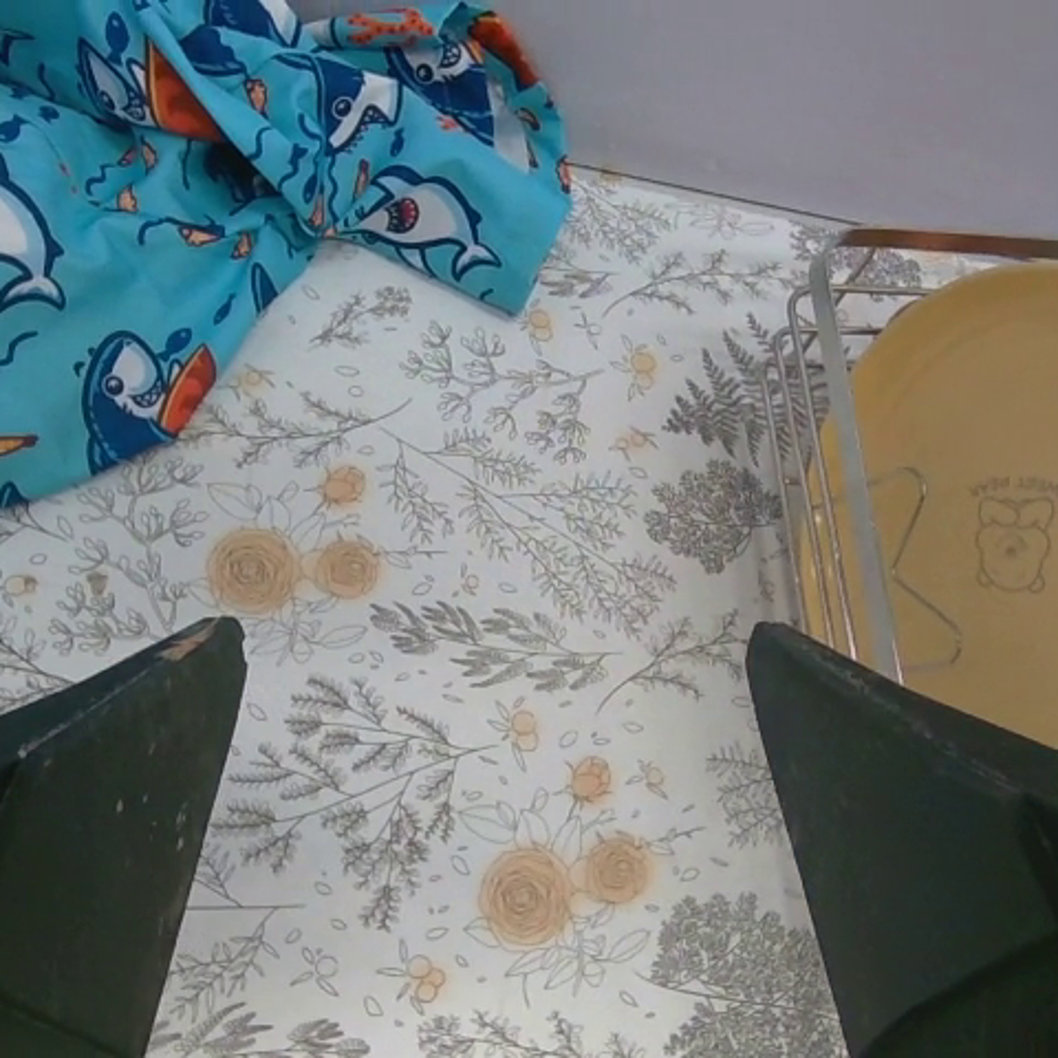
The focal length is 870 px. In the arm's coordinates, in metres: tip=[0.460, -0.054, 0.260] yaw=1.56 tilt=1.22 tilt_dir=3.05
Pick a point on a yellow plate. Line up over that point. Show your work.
Yellow plate: at (1041, 406)
Spot straight below the gripper: (383, 759)
Offset right in the picture ≈ 0.215 m
Offset up in the picture ≈ 0.113 m
Picture right, in the arm's axes = (cos(yaw), sin(yaw)) = (cos(1.56), sin(1.56)) = (0.011, 1.000)
Picture up, in the arm's axes = (-sin(yaw), cos(yaw)) = (-1.000, 0.011)
Move = offset right * picture right + offset up * picture up = 0.215 * (0.011, 1.000) + 0.113 * (-1.000, 0.011) = (-0.111, 0.216) m
Target = tip + move = (0.460, -0.054) + (-0.111, 0.216) = (0.349, 0.162) m
Length of the move = sqrt((-0.111)^2 + 0.216^2) = 0.243 m
Lined up to begin with (within 0.02 m)? 0.243 >= 0.02, so no
